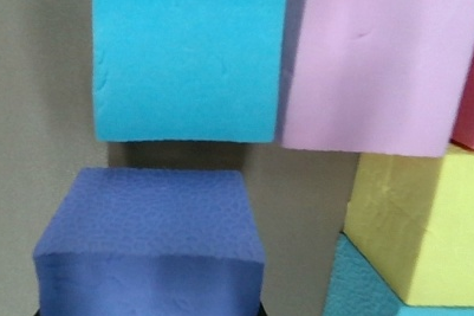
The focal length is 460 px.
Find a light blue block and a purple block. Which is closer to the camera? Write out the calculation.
Light blue block: pixel (189, 17), depth ~ 13.4 cm
Purple block: pixel (150, 256), depth ~ 10.8 cm
Comparison: 10.8 < 13.4
Closer to the camera: purple block
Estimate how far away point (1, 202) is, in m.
0.211
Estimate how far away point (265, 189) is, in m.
0.221
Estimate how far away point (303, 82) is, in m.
0.142
